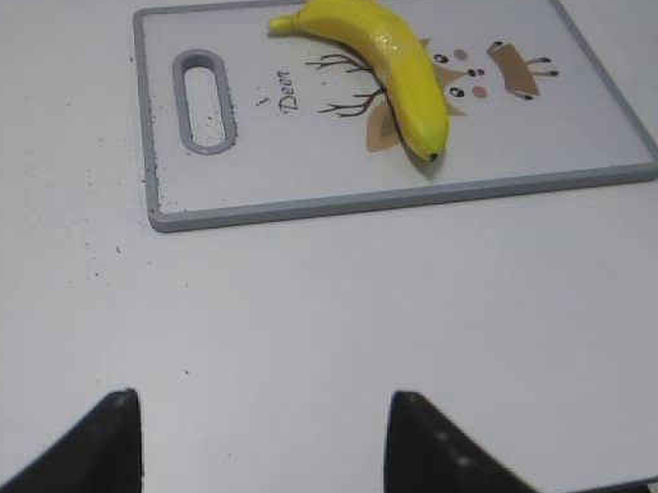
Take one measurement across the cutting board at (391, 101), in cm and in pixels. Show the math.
Physical size: about 35.1 cm
Endpoints: (142, 121), (613, 84)
Apparent size = sqrt((613 - 142)^2 + (121 - 84)^2) = 472 px
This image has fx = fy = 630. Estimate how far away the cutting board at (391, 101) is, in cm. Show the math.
Distance from the camera = focal length * physical size / apparent size = 630 * 35.1 / 472 = 46.8 cm
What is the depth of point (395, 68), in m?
0.445
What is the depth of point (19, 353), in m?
0.368
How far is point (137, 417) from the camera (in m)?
0.115
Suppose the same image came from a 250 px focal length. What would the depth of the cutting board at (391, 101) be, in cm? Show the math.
Distance from the camera = focal length * physical size / apparent size = 250 * 35.1 / 472 = 18.6 cm
